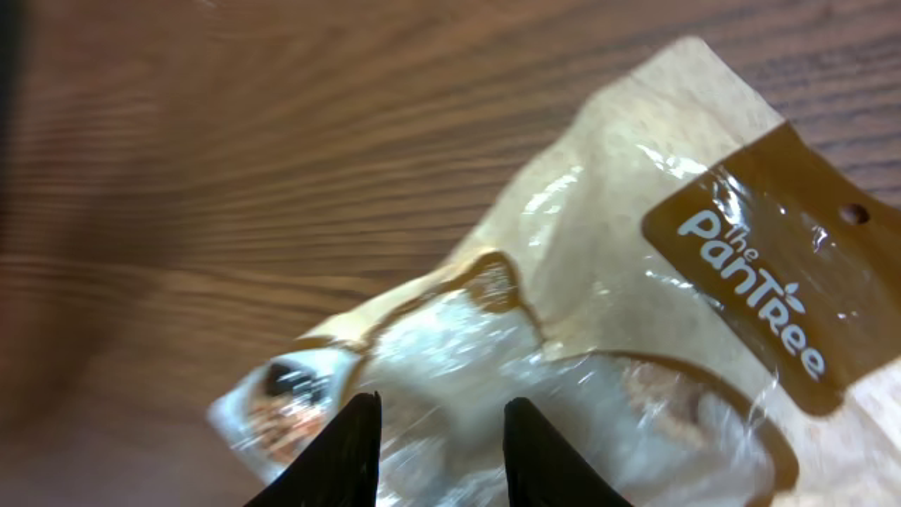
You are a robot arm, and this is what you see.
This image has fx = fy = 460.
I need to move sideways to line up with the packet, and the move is three inches right.
